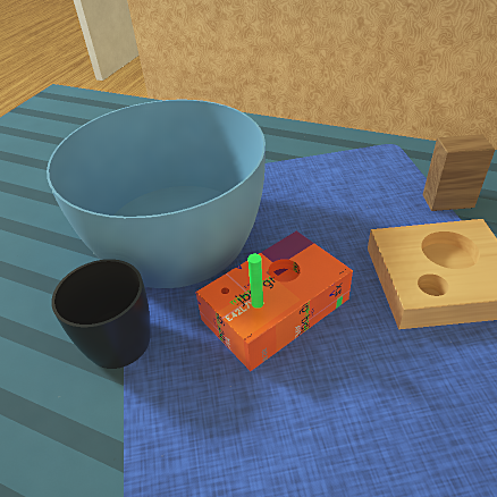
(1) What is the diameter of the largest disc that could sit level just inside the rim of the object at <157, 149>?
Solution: About 6 inches
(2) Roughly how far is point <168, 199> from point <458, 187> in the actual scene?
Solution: About 10 inches
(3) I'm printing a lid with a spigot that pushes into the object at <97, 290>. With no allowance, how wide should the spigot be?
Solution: About 2 inches
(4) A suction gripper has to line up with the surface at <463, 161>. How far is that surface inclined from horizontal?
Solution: About 90°
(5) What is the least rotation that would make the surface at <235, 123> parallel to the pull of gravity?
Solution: About 3°
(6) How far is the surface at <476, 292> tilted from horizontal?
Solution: About 0°
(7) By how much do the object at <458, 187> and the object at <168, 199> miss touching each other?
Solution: About 6 inches
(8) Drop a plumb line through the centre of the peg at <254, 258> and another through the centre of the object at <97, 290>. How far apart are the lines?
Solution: About 4 inches
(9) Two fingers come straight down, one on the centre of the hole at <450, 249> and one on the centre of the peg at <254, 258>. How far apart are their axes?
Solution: About 6 inches
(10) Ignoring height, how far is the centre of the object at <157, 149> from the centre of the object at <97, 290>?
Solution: About 5 inches
